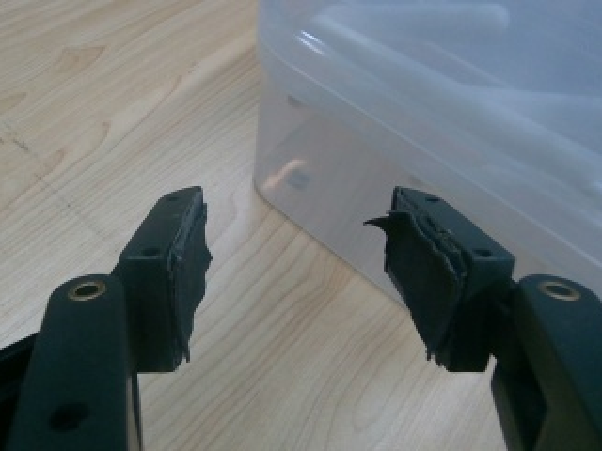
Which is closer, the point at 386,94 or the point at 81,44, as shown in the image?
the point at 386,94

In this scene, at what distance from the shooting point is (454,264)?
8.3 centimetres

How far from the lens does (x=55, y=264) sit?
0.661ft

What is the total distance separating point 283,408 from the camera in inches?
7.30

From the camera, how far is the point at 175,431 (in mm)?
173

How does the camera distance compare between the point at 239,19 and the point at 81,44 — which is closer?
the point at 81,44

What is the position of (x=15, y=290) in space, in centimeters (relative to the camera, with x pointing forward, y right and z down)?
(19.1, -14.2, 3.2)

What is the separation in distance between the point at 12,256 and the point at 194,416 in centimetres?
12.5

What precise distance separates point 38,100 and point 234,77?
0.132 metres

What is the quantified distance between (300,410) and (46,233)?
160 mm

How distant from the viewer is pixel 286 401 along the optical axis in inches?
7.38

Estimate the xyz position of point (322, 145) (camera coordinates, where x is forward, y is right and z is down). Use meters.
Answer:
(0.186, 0.009, -0.036)

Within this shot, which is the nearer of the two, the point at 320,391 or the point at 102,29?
the point at 320,391

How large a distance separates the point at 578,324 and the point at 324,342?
148 millimetres

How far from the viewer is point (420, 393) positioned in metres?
0.200

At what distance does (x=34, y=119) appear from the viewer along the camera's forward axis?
0.246 m

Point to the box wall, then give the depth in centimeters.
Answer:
(435, 170), 14.6 centimeters

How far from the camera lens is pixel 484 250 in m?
0.083
